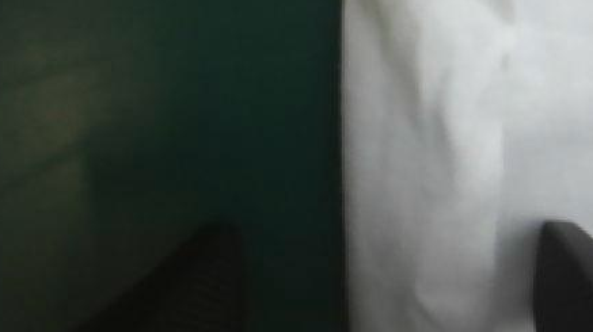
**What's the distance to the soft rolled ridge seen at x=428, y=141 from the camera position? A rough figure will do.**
4 inches

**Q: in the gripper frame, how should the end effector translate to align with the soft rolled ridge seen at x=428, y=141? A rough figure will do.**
0 inches to the right, then 1 inch up

